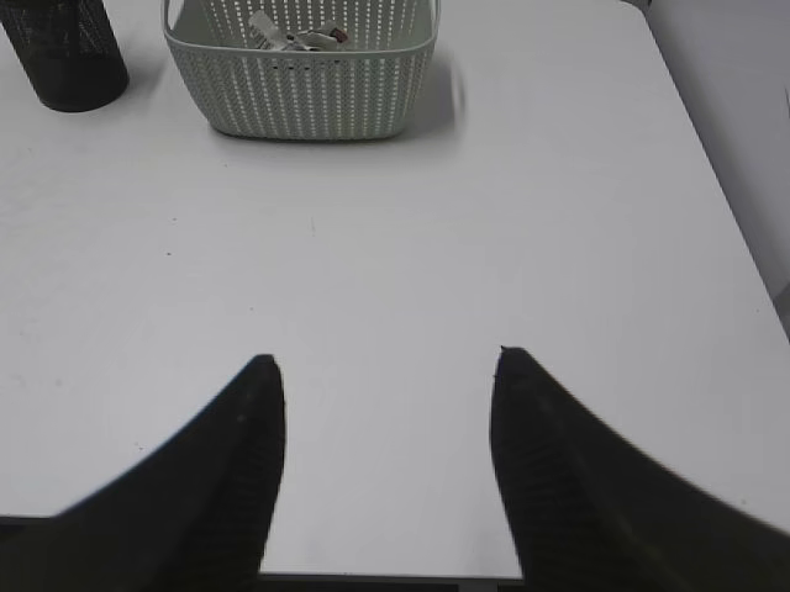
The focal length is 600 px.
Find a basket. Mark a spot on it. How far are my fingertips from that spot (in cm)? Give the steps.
Where the fingertips would meet: pixel (393, 400), depth ≈ 12.1 cm
Basket: pixel (309, 93), depth ≈ 45.3 cm
Forward = object depth − fingertip depth = 45.3 − 12.1 = 33.2 cm
Right of the fingertips ≈ -6.6 cm
Down from the fingertips ≈ -16.0 cm
Total distance = √(forward² + right² + down²) = √(33.2² + (-6.6)² + (-16.0)²) = 37.4 cm
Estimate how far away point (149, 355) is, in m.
0.376
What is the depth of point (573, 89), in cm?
55.4
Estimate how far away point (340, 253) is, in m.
0.430
